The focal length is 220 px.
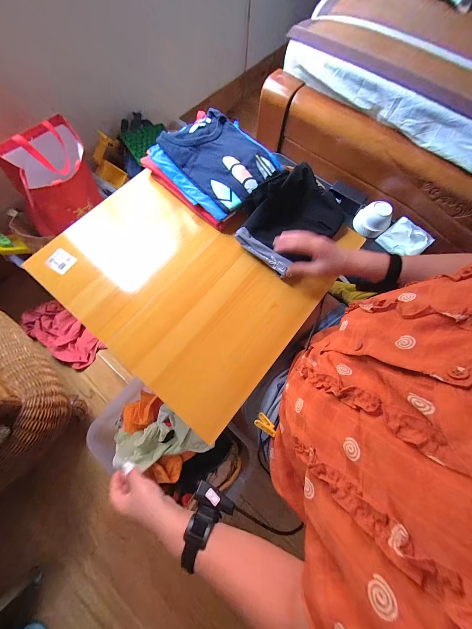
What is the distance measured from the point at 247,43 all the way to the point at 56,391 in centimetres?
163.4

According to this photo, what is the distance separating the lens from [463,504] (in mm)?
126

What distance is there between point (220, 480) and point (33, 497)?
658 millimetres

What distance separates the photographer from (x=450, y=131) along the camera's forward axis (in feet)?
2.102

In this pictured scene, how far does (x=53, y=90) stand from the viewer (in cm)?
86.2

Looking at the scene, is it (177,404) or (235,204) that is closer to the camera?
(177,404)

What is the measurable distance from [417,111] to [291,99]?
396 mm

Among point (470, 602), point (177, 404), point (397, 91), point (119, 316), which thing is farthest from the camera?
point (397, 91)

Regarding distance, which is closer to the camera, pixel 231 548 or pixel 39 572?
pixel 231 548

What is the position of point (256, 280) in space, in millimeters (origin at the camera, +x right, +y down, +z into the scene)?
(48, -77, 509)

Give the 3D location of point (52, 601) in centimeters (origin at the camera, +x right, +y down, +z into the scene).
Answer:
(-58.7, 91.6, 70.2)

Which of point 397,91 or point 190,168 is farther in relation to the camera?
point 397,91

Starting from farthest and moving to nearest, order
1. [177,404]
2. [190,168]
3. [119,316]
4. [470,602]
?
[190,168] > [119,316] > [177,404] > [470,602]

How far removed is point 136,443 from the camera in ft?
2.003

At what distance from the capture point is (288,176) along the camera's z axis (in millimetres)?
516

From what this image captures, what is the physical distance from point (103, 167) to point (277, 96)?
2.598 ft

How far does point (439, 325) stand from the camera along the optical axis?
203 mm

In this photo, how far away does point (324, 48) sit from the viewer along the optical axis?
732 mm

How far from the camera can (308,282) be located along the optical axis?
52.0cm

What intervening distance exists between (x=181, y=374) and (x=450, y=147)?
3.235ft

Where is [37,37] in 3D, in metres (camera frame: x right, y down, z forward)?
(-0.668, -0.934, 0.741)

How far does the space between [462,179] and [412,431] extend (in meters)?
0.889

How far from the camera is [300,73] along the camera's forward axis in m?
0.767
